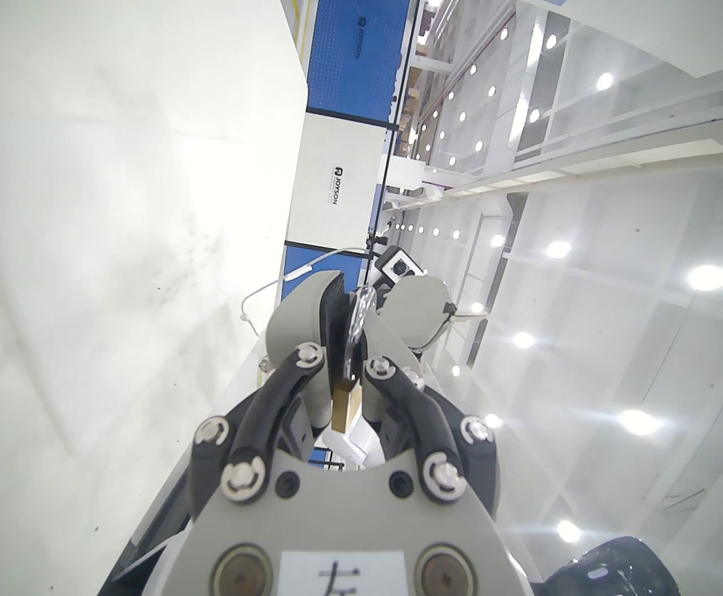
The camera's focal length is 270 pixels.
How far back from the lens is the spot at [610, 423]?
2.84 meters
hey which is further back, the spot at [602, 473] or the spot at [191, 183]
the spot at [602, 473]
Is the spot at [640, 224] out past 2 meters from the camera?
yes
